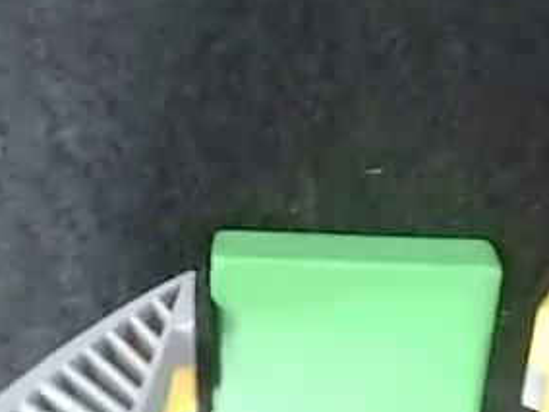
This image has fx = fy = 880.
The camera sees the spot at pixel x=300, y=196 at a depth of 4.2 inches.
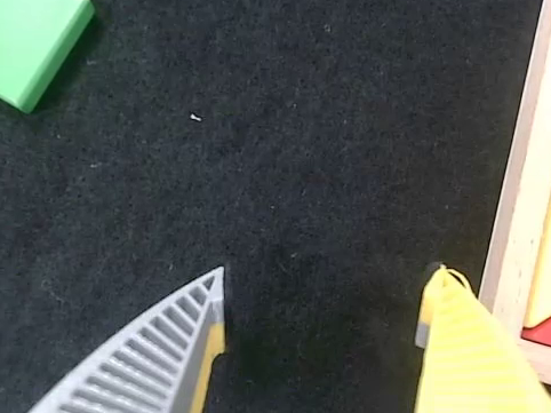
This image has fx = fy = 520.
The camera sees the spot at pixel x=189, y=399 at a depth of 3.8 inches.
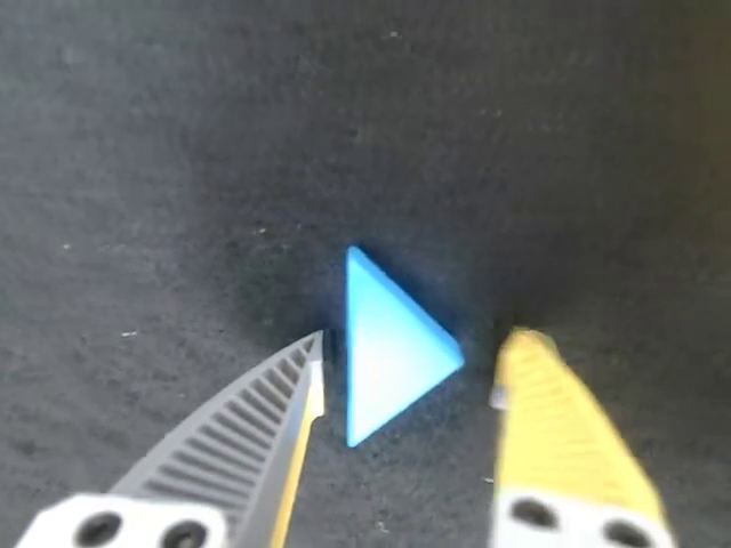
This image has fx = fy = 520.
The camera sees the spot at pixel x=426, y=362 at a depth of 4.3 inches.
